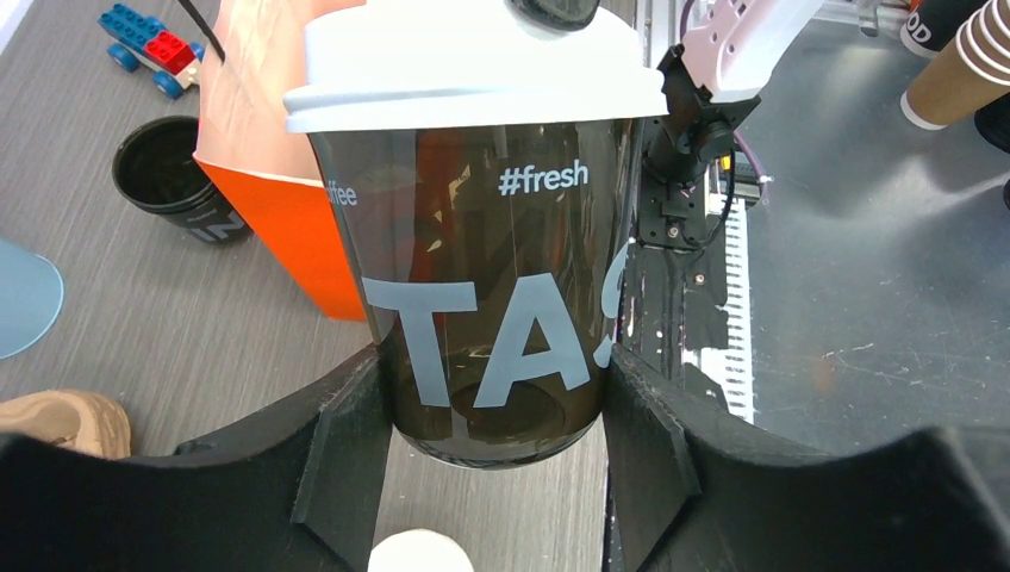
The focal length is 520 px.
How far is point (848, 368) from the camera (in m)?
0.499
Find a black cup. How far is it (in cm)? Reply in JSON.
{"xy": [162, 184], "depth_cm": 45.8}
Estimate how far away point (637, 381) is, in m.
0.108
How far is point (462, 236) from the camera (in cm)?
9.9
